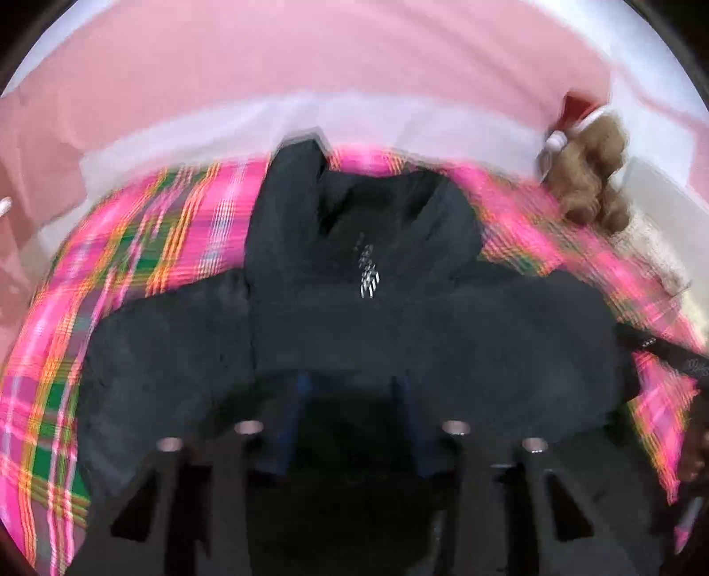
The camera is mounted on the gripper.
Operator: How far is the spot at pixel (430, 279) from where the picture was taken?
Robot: Approx. 238 millimetres.
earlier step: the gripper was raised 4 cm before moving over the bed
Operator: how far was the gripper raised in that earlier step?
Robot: 4 cm
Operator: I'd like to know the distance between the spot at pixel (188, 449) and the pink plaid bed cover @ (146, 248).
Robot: Approx. 355 millimetres.
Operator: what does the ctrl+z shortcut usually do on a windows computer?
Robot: undoes the last action
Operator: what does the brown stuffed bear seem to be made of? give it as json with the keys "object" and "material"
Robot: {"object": "brown stuffed bear", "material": "plush fabric"}
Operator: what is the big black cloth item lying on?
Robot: the black cloth item is lying on a pink plaid bed cover.
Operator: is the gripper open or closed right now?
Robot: it's open
